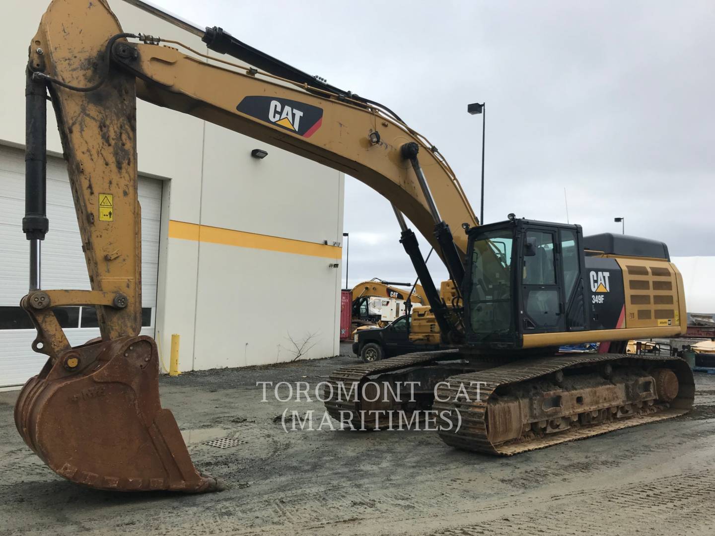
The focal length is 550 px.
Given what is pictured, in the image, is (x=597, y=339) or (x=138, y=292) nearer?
(x=138, y=292)

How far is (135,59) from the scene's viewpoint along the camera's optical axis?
4566 mm

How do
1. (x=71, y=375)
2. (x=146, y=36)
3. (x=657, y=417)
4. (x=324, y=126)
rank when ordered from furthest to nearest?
(x=657, y=417), (x=324, y=126), (x=146, y=36), (x=71, y=375)

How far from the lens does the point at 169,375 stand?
42.5 feet

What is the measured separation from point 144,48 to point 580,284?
596 centimetres

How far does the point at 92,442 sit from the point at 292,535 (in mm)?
1569

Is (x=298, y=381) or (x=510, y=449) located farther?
(x=298, y=381)

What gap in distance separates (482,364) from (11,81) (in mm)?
10148

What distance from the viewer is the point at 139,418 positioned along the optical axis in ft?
13.5

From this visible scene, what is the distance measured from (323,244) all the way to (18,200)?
8.63 meters

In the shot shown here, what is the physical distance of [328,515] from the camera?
422cm

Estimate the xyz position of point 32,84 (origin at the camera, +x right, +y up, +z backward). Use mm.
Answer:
(-2501, 1416, -4207)

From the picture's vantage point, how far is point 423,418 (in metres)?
8.05

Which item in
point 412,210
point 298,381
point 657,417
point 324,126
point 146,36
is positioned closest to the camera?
point 146,36

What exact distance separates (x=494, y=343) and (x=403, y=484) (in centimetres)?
240

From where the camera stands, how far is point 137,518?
4.04 meters

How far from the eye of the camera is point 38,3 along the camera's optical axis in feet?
35.5

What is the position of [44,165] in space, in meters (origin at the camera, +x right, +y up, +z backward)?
(-2.44, 0.80, -4.26)

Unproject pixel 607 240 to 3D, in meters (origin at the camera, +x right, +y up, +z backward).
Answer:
(4.02, 0.44, -8.80)

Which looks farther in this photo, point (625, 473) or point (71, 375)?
point (625, 473)

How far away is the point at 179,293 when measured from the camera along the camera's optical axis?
13.4 meters

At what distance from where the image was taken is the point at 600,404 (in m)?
7.54

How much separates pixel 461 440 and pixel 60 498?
12.9 ft
